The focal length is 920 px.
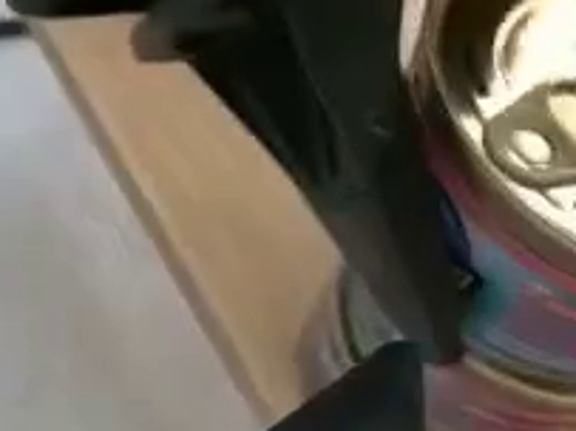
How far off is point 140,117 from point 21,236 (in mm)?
158

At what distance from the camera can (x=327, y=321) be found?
266 mm

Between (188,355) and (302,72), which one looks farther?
(188,355)

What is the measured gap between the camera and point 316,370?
0.890 feet

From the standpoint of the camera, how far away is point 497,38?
6.13 inches

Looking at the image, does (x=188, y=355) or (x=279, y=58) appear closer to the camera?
(x=279, y=58)

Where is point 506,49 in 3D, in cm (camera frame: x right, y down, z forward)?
(3.7, -2.9, 15.6)

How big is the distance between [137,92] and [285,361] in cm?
10.6

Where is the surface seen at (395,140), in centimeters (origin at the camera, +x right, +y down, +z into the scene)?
(1.8, -1.3, 15.4)

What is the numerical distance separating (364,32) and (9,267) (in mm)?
326

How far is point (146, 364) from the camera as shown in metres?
0.43

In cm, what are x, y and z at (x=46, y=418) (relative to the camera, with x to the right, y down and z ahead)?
(-9.4, 8.3, 40.9)

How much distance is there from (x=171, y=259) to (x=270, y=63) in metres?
0.14

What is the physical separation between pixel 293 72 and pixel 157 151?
155mm

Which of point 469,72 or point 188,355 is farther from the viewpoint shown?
point 188,355

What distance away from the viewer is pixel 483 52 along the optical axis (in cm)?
15.4

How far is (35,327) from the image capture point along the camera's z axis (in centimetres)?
43.1

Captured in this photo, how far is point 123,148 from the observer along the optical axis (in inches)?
12.22

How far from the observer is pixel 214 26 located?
16.2 centimetres

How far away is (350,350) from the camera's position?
239 millimetres

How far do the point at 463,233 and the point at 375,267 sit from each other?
20 mm
